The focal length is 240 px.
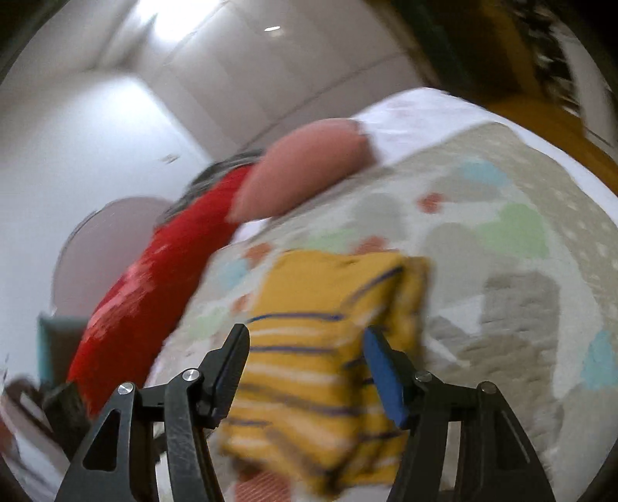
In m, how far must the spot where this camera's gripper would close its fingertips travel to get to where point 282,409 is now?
0.098

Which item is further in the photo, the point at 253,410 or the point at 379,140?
the point at 379,140

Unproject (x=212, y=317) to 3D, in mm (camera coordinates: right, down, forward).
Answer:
(-204, 118, 488)

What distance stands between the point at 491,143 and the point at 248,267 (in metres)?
0.568

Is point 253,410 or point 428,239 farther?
point 428,239

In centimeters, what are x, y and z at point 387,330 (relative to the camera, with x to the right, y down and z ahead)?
(6.7, 5.3, 17.7)

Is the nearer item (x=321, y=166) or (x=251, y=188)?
(x=321, y=166)

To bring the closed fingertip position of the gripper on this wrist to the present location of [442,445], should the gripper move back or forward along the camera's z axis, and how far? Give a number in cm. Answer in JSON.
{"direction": "back", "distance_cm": 8.7}

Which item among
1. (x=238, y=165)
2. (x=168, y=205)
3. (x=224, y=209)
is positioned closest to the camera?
(x=224, y=209)

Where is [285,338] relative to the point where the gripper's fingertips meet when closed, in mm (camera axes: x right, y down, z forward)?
(-20, 33, 86)

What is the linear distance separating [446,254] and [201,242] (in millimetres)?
673

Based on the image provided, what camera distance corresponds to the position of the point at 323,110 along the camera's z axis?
1.686 m

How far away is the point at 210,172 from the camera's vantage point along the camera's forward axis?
1.137 meters

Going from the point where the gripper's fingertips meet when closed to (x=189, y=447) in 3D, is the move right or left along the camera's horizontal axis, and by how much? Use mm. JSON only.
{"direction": "left", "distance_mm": 32}

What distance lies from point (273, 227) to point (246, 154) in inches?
33.38

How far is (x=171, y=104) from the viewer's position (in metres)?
1.708

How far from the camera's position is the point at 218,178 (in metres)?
1.079

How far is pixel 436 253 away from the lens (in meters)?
0.242

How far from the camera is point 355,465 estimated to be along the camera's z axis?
0.392 ft

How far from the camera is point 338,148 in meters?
0.469

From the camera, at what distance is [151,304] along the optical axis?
0.539 metres

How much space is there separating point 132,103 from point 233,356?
2.674 metres

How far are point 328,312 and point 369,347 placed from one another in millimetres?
102

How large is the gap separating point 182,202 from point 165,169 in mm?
1020

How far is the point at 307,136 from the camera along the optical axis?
521mm

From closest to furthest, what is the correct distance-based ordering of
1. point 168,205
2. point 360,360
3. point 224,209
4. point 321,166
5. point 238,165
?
point 360,360 < point 321,166 < point 224,209 < point 238,165 < point 168,205

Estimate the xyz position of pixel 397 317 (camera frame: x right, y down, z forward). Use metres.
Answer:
(0.077, 0.043, 0.182)
